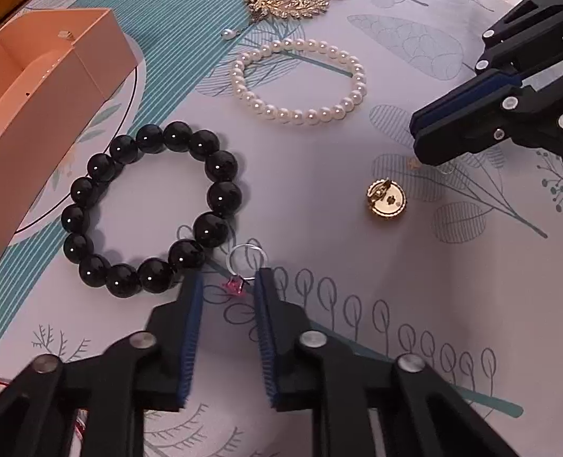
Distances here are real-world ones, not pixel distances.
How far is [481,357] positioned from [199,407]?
0.123 m

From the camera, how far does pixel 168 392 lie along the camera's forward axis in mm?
65

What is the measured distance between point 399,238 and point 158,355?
10.9cm

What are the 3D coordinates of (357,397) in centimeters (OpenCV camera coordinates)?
(1.7, 3.6, 6.2)

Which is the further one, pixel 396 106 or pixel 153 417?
pixel 396 106

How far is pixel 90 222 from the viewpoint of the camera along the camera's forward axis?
0.144m

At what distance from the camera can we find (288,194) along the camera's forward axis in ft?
0.483

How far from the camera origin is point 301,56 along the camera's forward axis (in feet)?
0.584

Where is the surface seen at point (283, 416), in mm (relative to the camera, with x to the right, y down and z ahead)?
(4, 75, 115)

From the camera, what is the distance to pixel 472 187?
0.480 ft

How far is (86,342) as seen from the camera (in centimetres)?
12.4

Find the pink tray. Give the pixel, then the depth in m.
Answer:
(15, 131), 0.119 m

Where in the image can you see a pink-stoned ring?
[242,273]

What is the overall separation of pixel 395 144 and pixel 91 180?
15.6cm

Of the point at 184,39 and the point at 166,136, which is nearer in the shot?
the point at 166,136

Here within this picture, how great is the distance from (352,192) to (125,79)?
0.159 m

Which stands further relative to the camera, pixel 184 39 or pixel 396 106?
pixel 184 39

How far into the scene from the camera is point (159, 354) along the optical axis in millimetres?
74

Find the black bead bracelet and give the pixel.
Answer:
(152,207)

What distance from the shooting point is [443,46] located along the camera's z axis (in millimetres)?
182
